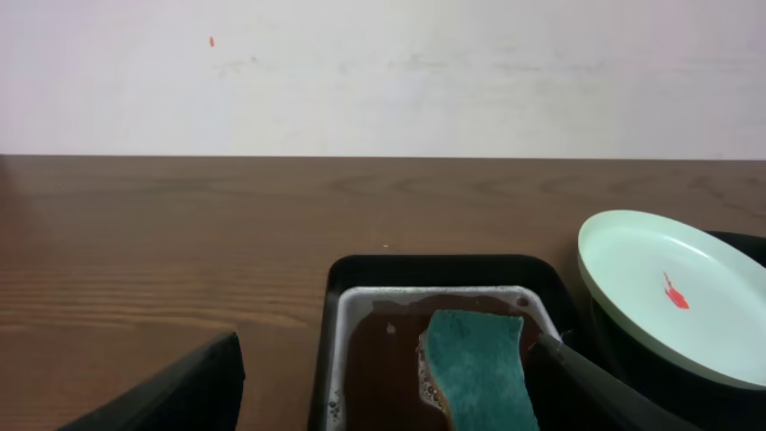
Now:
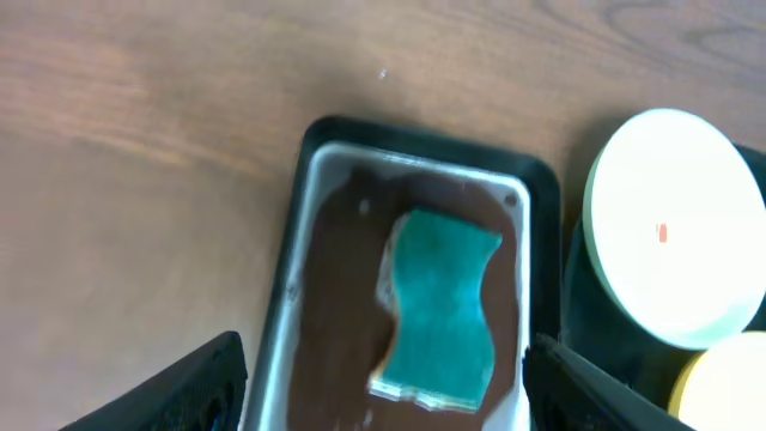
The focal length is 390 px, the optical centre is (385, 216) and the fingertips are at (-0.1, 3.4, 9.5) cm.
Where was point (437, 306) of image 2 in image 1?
[483, 384]
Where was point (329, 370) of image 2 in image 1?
out of view
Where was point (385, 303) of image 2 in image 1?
[432, 403]
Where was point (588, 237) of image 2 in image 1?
[605, 305]
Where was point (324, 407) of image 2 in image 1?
out of view
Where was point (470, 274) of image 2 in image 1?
[506, 352]
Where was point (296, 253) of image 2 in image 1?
[333, 375]
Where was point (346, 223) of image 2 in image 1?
[377, 343]
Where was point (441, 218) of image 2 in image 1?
[460, 311]
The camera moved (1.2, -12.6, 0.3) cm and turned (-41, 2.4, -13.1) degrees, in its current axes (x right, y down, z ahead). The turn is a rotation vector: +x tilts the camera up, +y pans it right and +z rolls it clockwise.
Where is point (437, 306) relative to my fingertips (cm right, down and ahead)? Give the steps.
Same point in image 1: (483, 384)
Lens distortion: small
Corrected for the turn = (483, 384) rotated by (41, -2.4, 13.1) degrees = (454, 109)
Parallax in y = 109 − 306 = -197 px
Pixels from centre = 109 − 216 = -107 px
Depth = (focal length × move down − pixels from centre × move ahead) ÷ parallax = (390 × (-12.6) − (-107) × 0.3) ÷ (-197) = (-4914 − (-32.1)) ÷ (-197) = -4881.9 ÷ (-197) = 24.8 cm
Right of the camera = (x − centre x) × depth ÷ focal length = (437 − 385) × 24.8 ÷ 390 = 3.3 cm
Down from the camera = (y − centre y) × depth ÷ focal length = (306 − 216) × 24.8 ÷ 390 = 5.7 cm
From the fingertips = (right, down, depth) − fingertips = (3.3, 5.7, 24.8) − (-0.1, 3.4, 9.5) = (3.4, 2.3, 15.3) cm
Between the fingers? no
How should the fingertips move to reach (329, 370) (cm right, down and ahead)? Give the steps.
Same point in image 1: out of view, so can't triangulate
Depth by eye ≈ 24.5 cm
Right of the camera = (x − centre x) × depth ÷ focal length = (329 − 385) × 24.5 ÷ 390 = -3.5 cm
Down from the camera = (y − centre y) × depth ÷ focal length = (370 − 216) × 24.5 ÷ 390 = 9.7 cm
From the fingertips = (right, down, depth) − fingertips = (-3.5, 9.7, 24.5) − (-0.1, 3.4, 9.5) = (-3.4, 6.3, 15.0) cm
Between the fingers? no
